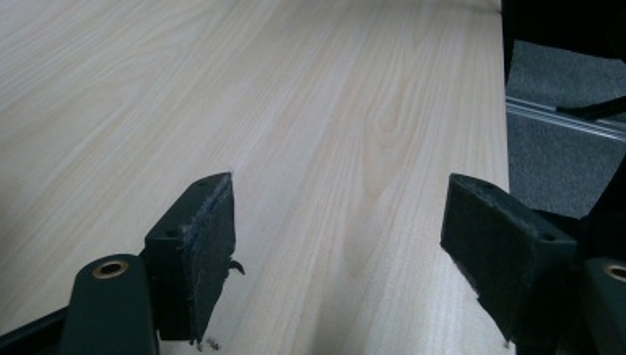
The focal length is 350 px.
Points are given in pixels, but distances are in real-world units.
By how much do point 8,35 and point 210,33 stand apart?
0.145 metres

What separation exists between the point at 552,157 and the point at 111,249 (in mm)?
1312

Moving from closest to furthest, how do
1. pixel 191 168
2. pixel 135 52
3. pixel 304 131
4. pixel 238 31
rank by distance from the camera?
pixel 191 168 < pixel 304 131 < pixel 135 52 < pixel 238 31

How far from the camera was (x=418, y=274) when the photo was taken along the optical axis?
0.520 ft

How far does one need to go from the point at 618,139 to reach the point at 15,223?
5.253 ft

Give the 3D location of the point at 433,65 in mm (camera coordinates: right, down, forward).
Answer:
(89, -83, 263)

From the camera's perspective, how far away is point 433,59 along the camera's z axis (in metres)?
0.268

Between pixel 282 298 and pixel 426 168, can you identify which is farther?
pixel 426 168

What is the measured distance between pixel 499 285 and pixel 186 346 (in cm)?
11.3

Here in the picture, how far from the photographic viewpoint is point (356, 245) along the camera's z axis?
0.166 metres

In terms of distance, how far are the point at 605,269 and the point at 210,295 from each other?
79 millimetres

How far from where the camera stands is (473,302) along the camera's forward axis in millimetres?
152

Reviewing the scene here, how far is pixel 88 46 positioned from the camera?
0.252 meters

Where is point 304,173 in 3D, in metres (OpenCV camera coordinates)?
(-0.004, -0.002, 0.191)

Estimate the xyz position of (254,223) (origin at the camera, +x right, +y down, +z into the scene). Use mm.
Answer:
(-28, 22, 170)

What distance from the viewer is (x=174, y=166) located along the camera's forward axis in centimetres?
18.8

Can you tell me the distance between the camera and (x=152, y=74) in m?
0.236

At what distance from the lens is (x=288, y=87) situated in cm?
23.6

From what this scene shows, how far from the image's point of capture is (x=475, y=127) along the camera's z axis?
222 mm

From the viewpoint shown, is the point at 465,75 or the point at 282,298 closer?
the point at 282,298

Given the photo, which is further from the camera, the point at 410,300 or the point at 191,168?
the point at 191,168

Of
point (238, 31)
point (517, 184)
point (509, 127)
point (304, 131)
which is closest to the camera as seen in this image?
point (304, 131)

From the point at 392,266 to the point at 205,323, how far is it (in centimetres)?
10.3
